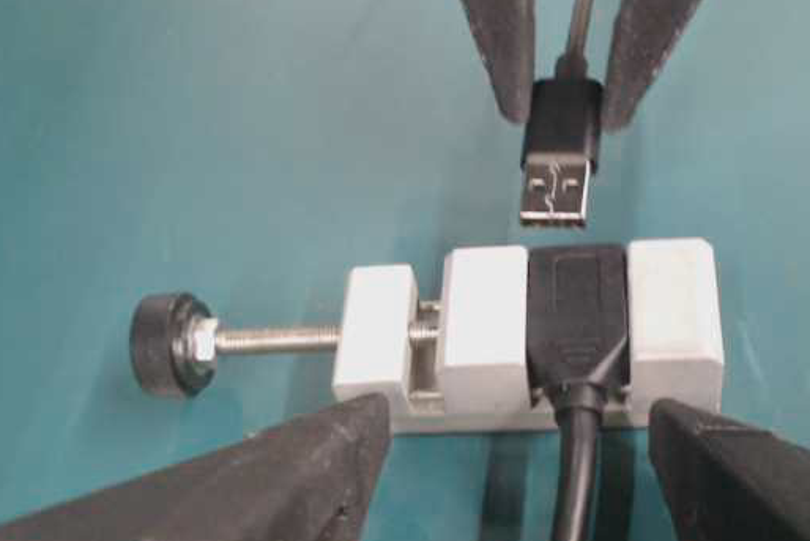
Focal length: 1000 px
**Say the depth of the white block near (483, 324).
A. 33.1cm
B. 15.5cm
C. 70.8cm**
B

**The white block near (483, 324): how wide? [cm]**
1.3cm

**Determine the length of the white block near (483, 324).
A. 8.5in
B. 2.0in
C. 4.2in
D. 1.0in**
D

